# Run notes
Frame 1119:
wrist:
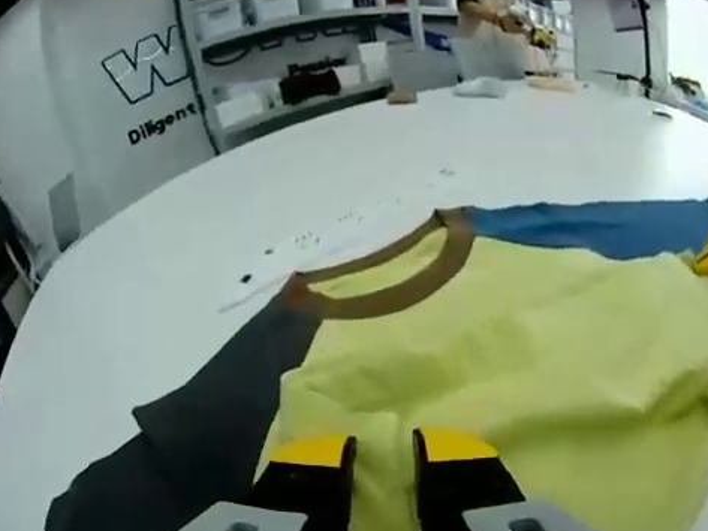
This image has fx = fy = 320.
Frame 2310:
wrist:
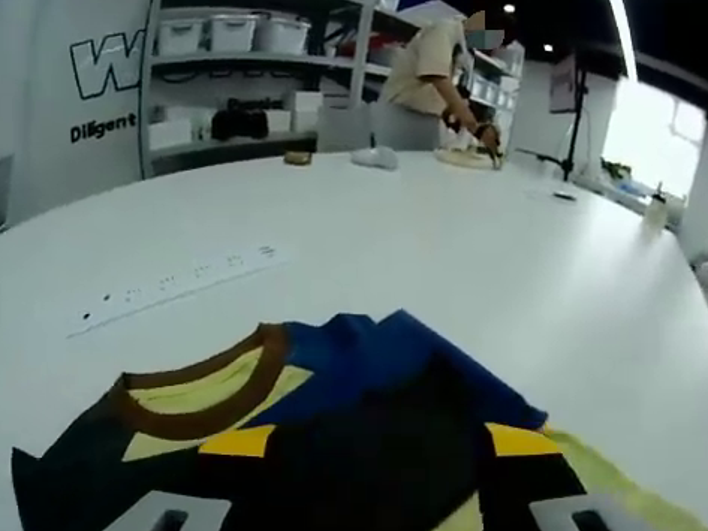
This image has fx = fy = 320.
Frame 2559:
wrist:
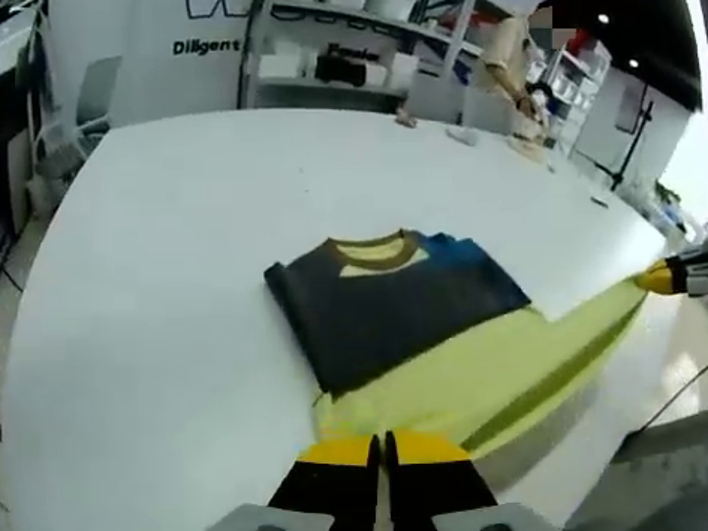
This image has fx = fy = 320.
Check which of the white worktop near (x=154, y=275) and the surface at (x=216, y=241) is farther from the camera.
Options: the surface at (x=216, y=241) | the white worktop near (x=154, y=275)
the surface at (x=216, y=241)

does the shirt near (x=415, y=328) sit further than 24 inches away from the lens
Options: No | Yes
No

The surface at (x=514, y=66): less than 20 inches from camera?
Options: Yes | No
No

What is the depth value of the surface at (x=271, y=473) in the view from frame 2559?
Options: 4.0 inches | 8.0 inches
8.0 inches

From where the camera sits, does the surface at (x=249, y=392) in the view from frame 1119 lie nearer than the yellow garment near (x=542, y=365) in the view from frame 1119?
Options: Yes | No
No

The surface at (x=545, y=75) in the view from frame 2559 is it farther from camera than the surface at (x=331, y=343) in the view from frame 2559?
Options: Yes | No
Yes

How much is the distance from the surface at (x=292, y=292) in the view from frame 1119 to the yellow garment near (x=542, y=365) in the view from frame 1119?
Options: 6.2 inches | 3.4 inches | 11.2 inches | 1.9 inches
6.2 inches

